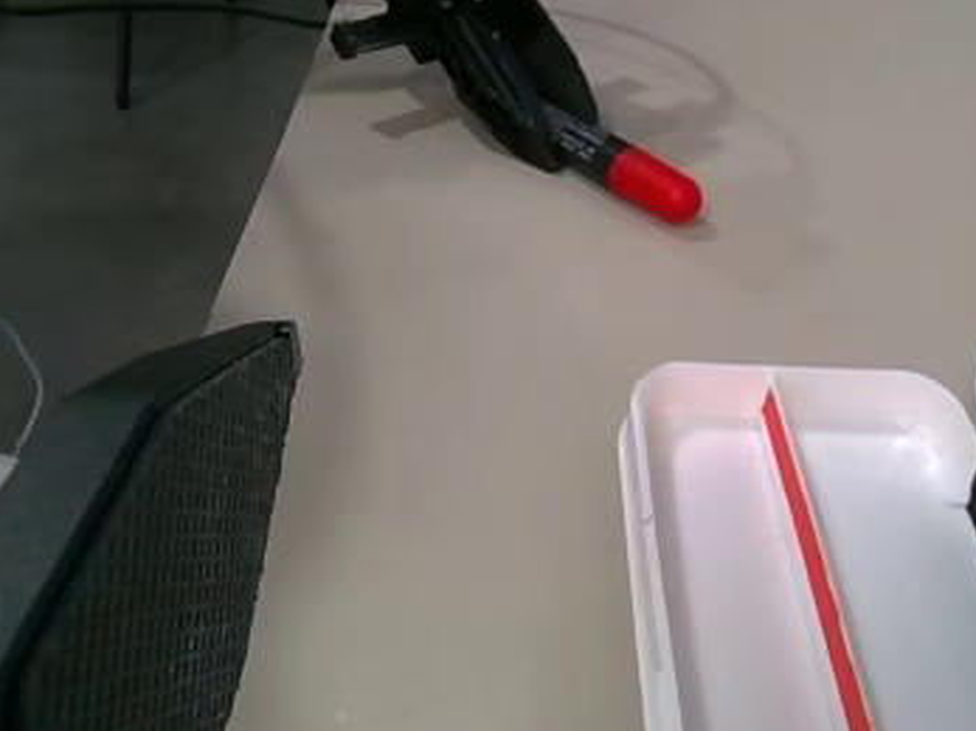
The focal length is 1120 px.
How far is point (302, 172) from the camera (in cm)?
40.2
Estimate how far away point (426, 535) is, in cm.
26.5
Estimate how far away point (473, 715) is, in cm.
22.8
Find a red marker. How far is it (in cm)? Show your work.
Pixel: (620, 167)
Edges: (548, 126), (700, 212)
Span in pixels = √((700 − 548)² + (212 − 126)²) = 175 px
True span ≈ 6.3 cm
Depth = focal length × true span ÷ span in pixels = 1120 × 6.3 ÷ 175 = 40.3 cm
